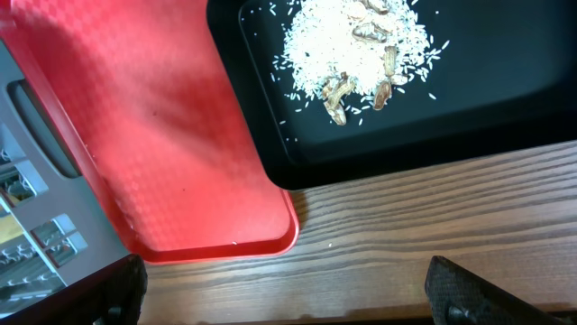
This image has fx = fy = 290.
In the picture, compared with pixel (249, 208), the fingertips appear lower.
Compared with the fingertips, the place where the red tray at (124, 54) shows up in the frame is higher.
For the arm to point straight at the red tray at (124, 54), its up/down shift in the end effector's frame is 45 mm up.
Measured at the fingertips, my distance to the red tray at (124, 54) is 336 mm.
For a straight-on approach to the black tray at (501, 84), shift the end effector 168 mm to the right and 32 mm up.
